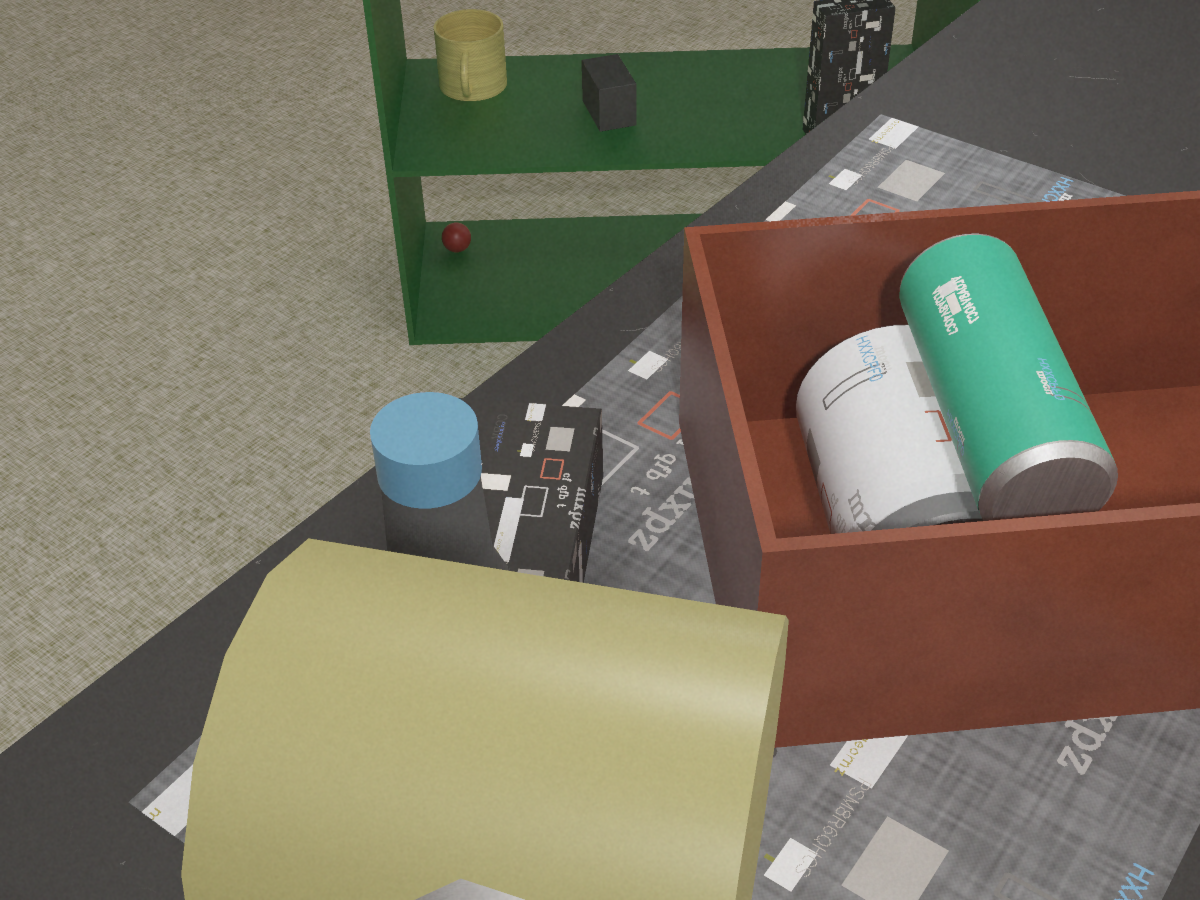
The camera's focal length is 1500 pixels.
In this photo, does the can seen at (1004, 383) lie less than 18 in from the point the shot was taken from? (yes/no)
No

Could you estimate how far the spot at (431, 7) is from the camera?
Approximately 107.7 in.

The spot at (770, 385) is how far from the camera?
Roughly 29.1 in from the viewpoint.

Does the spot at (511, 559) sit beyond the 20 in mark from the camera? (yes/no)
Yes

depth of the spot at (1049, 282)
Close to 28.0 in.

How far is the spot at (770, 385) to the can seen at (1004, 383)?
I'd say 7.1 in.

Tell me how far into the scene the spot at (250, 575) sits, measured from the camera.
The spot at (250, 575) sits about 27.2 in away.

